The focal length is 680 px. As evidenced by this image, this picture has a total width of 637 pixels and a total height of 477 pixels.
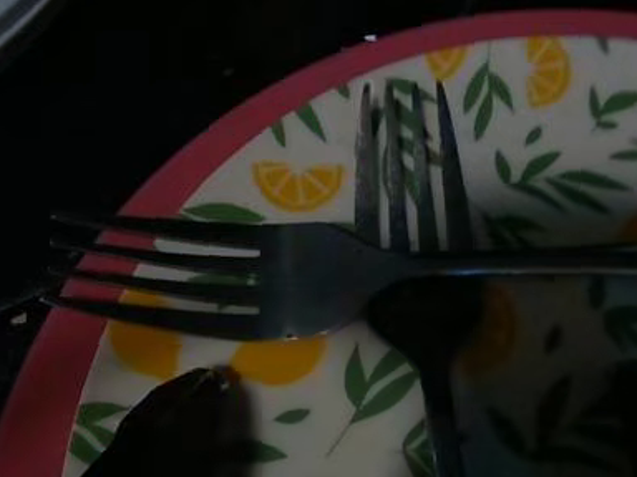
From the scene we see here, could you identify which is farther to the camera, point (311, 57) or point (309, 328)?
point (311, 57)

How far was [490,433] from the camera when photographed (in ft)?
0.362

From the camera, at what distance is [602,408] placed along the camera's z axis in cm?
10.7

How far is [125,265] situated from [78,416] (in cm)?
2.9

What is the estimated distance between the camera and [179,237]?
0.428ft

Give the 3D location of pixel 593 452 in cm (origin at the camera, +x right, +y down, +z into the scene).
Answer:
(4.5, 3.5, 10.5)

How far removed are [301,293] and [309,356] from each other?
0.46 inches

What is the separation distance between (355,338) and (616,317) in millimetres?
45

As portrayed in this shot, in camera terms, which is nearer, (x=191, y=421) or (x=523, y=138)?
(x=191, y=421)

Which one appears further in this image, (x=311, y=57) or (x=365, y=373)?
(x=311, y=57)

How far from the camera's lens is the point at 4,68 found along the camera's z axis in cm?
17.2

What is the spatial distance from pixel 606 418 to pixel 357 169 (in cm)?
6.7

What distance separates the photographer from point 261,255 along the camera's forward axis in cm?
12.7

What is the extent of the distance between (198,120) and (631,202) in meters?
0.097

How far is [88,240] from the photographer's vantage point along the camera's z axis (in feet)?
0.447

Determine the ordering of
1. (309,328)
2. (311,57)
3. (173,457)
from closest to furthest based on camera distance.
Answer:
(173,457)
(309,328)
(311,57)

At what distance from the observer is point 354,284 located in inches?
4.80

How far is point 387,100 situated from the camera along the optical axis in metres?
0.146

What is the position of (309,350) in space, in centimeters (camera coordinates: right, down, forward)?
(-0.2, 2.0, 11.8)

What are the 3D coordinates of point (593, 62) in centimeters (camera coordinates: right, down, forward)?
(6.0, -3.9, 14.5)

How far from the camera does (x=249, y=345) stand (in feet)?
0.397

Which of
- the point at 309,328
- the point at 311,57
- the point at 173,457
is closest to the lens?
the point at 173,457

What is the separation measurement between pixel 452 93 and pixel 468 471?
0.262ft
